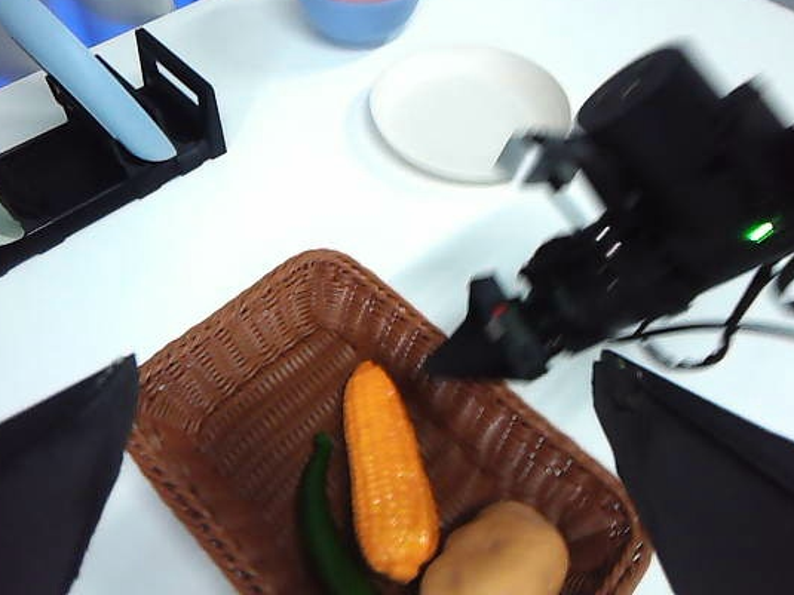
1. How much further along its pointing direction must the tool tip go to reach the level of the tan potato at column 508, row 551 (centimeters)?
The tan potato at column 508, row 551 is 17.6 centimeters ahead.
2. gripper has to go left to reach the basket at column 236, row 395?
yes
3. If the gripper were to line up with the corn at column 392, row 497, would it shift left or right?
Hmm, right.
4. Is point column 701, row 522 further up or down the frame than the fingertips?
In the frame, point column 701, row 522 appears further down.
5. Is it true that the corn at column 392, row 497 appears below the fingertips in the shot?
Yes.
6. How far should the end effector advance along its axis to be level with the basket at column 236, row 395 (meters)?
The basket at column 236, row 395: 0.309 meters.
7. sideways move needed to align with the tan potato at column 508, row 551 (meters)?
Close to 0.077 meters to the right.
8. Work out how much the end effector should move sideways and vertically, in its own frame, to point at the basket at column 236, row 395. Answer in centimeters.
The gripper should go 9.7 centimeters to the left and 20.9 centimeters down.
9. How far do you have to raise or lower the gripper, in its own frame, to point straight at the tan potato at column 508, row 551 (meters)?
You'd move 0.221 meters down.
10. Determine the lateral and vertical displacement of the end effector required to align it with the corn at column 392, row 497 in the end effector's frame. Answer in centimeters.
To center the corn at column 392, row 497 on the tool axis, the gripper moves 1.4 centimeters to the right and 21.4 centimeters down.
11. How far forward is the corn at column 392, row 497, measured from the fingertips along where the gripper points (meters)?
I'd say 0.209 meters.
